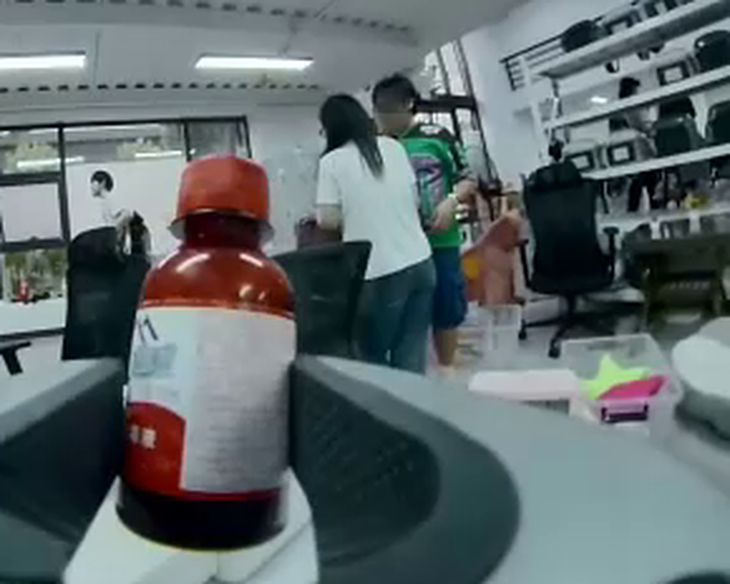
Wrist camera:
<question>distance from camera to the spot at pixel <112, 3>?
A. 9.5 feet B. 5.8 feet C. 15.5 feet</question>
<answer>B. 5.8 feet</answer>
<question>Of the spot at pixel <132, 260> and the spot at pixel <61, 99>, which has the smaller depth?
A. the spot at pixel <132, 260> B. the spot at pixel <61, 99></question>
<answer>A. the spot at pixel <132, 260></answer>
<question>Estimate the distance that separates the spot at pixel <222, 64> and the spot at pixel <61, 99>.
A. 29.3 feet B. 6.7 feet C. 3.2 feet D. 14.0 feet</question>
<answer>B. 6.7 feet</answer>
